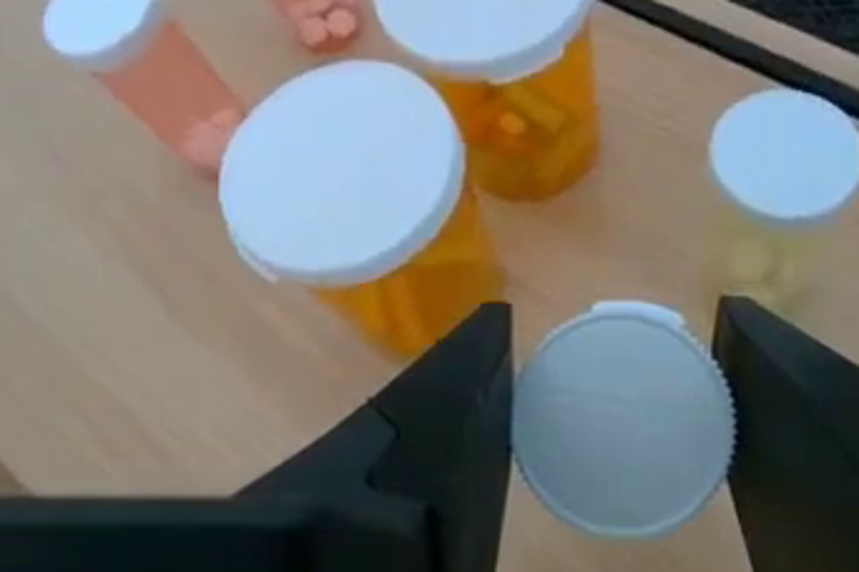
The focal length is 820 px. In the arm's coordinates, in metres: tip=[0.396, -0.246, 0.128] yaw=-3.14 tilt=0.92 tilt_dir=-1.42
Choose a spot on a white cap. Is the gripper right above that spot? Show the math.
White cap: pixel (624, 397)
Spot straight below the gripper: (609, 335)
Gap right in the image ~ 0.002 m
Gap up in the image ~ -0.012 m
Image right, in the arm's axes = (cos(yaw), sin(yaw)) = (cos(-3.14), sin(-3.14)) = (-1.000, -0.002)
Image up, in the arm's axes = (-sin(yaw), cos(yaw)) = (0.002, -1.000)
Move = gap right * image right + gap up * image up = 0.002 * (-1.000, -0.002) + (-0.012) * (0.002, -1.000) = (-0.002, 0.012) m
New position = tip + move = (0.396, -0.246) + (-0.002, 0.012) = (0.394, -0.234) m
Distance to move = sqrt((-0.002)**2 + 0.012**2) = 0.012 m
Lined up (within 0.02 m)? 0.012 < 0.02, so yes
